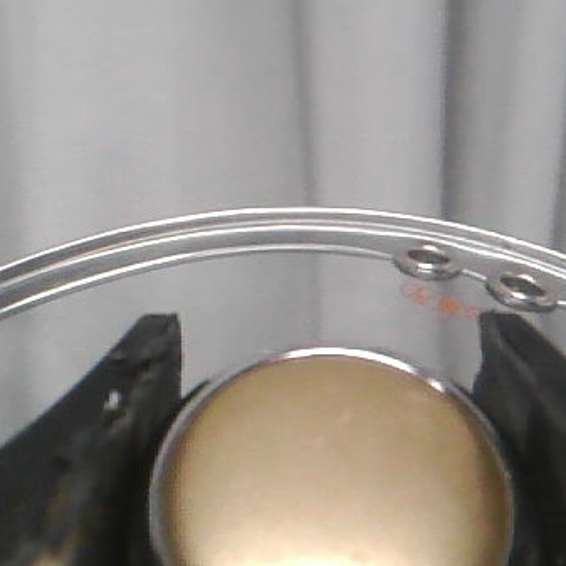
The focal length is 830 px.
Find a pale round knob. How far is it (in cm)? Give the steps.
Position in the image: (333, 481)
Edges: (151, 482), (509, 482)
Apparent span = 509 − 151 = 358 px
True span ≈ 3.9 cm
Depth = focal length × true span ÷ apparent span = 830 × 3.9 ÷ 358 = 9.0 cm
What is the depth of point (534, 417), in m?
0.091
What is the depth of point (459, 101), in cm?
59.7
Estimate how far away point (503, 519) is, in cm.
8.9
